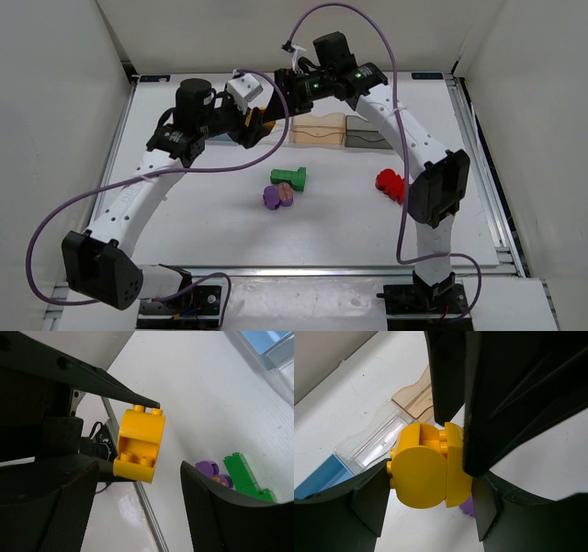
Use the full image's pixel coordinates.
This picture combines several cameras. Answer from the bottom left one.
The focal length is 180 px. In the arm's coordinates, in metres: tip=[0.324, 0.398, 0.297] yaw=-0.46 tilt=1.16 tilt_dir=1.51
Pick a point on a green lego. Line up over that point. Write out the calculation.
Green lego: pixel (244, 474)
Where the gripper would land: (139, 464)
Error right in the picture ≈ 0.021 m
Error up in the picture ≈ -0.014 m
Picture right, in the arm's axes = (cos(yaw), sin(yaw)) = (cos(-0.46), sin(-0.46)) = (0.896, -0.444)
Picture up, in the arm's axes = (-sin(yaw), cos(yaw)) = (0.444, 0.896)
Move = error right × picture right + error up × picture up = 0.021 × (0.896, -0.444) + (-0.014) × (0.444, 0.896) = (0.013, -0.022) m
New position = tip + move = (0.324, 0.398) + (0.013, -0.022) = (0.337, 0.376) m
Length of the move = √(0.013² + (-0.022)²) = 0.026 m
Lined up already (within 0.02 m)? 0.026 ≥ 0.02, so no
